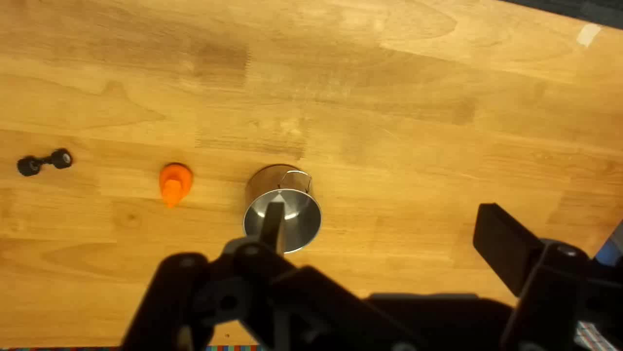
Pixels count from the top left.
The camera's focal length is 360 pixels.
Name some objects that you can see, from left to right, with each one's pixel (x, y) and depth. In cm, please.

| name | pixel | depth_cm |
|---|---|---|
| black toy wheel axle | [61, 158] | 40.6 |
| orange plastic object | [175, 179] | 41.7 |
| metal cup | [289, 185] | 42.2 |

